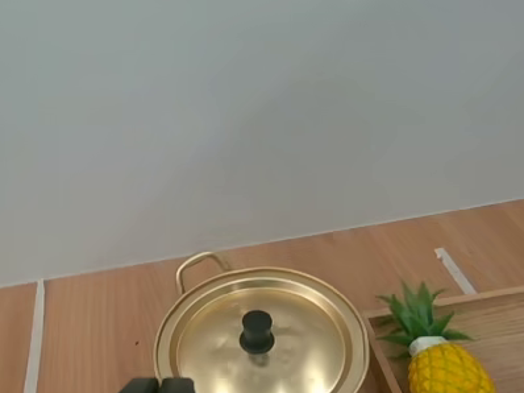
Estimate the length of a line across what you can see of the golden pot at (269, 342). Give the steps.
Actual size ≈ 16.4 cm
Opposite edges: (157, 338), (362, 381)
Size in the image = √((362 - 157)² + (381 - 338)²) = 209 px
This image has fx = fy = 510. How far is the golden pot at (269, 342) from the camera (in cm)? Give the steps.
Depth = focal length × actual size / size in the image = 510 × 16.4 / 209 = 40.0 cm
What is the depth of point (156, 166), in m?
0.514
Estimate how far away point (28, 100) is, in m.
0.448
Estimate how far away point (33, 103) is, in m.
0.451
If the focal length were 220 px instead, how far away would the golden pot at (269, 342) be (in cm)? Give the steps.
Depth = focal length × actual size / size in the image = 220 × 16.4 / 209 = 17.3 cm
